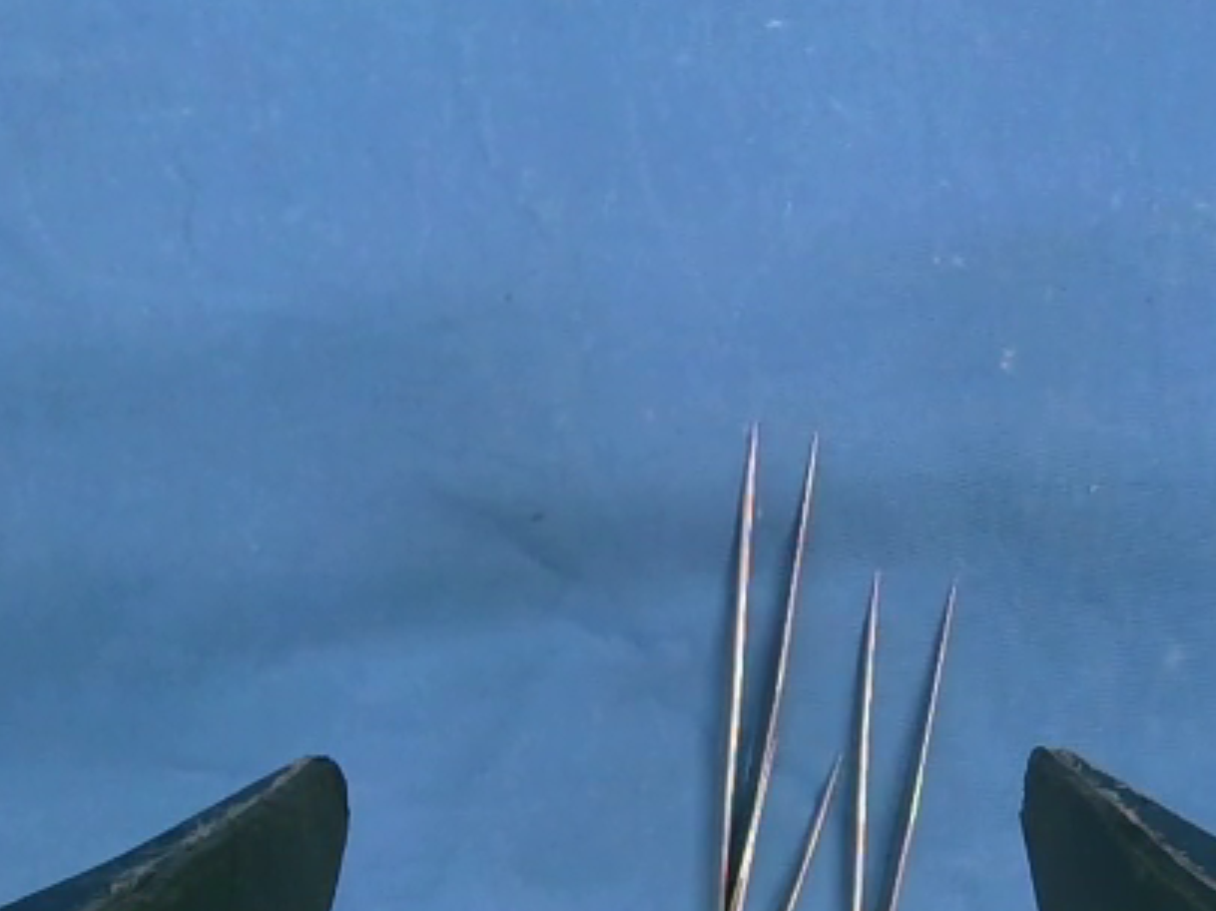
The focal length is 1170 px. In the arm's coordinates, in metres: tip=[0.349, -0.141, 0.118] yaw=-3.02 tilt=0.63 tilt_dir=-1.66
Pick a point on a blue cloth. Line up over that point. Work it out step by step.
Blue cloth: pixel (306, 253)
Where the gripper would land: (634, 595)
Error right in the image ≈ -0.059 m
Error up in the image ≈ 0.067 m
Image right, in the arm's axes = (cos(yaw), sin(yaw)) = (cos(-3.02), sin(-3.02)) = (-0.993, -0.121)
Image up, in the arm's axes = (-sin(yaw), cos(yaw)) = (0.121, -0.993)
Move = error right · image right + error up · image up = -0.059 · (-0.993, -0.121) + 0.067 · (0.121, -0.993) = (0.067, -0.059) m
Goal = tip + move = (0.349, -0.141) + (0.067, -0.059) = (0.416, -0.200) m
Length of the move = √(0.067² + (-0.059)²) = 0.089 m
Lined up already (within 0.02 m)? 0.089 ≥ 0.02, so no
